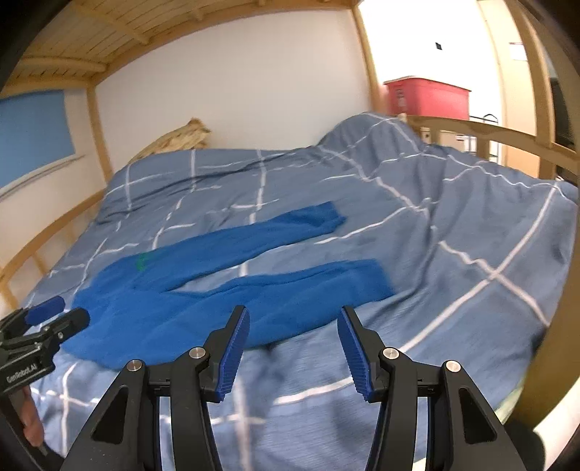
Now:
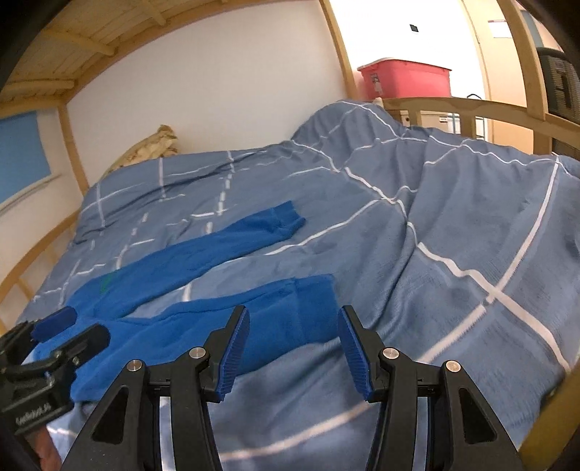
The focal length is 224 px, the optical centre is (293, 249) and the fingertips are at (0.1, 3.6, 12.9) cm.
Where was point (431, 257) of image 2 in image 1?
[450, 251]
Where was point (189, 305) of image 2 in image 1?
[251, 279]
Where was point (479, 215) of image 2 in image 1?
[487, 225]
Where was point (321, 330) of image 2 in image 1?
[379, 293]
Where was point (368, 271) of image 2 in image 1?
[403, 258]
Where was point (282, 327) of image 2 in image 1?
[349, 291]
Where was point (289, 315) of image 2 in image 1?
[355, 284]
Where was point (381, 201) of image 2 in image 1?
[409, 208]
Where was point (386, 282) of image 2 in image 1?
[418, 265]
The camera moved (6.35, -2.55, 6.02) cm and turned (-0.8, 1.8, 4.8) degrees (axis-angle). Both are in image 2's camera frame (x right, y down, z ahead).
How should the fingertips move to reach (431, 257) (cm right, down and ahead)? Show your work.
Match in image 1: (450, 251)
Lens distortion: too large to triangulate
Estimated depth ≈ 18.4 cm
Right of the camera ≈ 13.3 cm
Down from the camera ≈ 0.8 cm
From the fingertips = (right, down, depth) - fingertips = (13.3, 0.8, 18.4) - (0.1, 3.6, 12.9) = (13.2, -2.8, 5.5) cm
Between the fingers? no
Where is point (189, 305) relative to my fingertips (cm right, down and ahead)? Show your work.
Match in image 1: (251, 279)
Lens distortion: too large to triangulate
Estimated depth ≈ 24.6 cm
Right of the camera ≈ -12.7 cm
Down from the camera ≈ 6.9 cm
From the fingertips = (right, down, depth) - fingertips = (-12.7, 6.9, 24.6) - (0.1, 3.6, 12.9) = (-12.8, 3.3, 11.7) cm
Between the fingers? no
